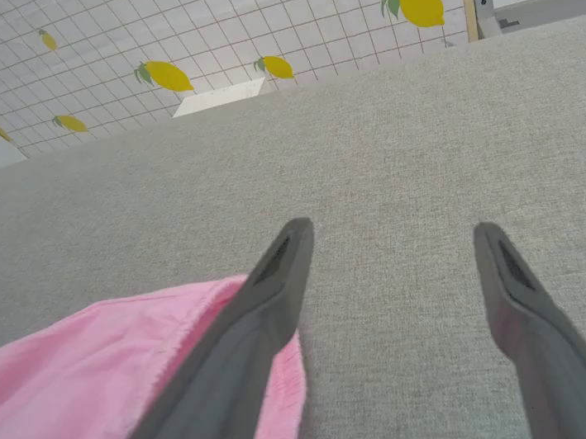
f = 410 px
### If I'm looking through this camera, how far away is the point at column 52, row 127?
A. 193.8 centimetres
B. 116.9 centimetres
B. 116.9 centimetres

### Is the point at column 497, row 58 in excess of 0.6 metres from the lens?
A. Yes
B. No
B. No

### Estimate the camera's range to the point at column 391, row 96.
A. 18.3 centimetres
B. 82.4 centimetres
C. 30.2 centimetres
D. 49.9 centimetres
C. 30.2 centimetres

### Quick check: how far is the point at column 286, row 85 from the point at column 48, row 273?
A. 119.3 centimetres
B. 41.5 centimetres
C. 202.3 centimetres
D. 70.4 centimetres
D. 70.4 centimetres

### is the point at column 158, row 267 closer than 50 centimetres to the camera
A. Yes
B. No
A. Yes

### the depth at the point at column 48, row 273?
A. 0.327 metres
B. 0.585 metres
A. 0.327 metres

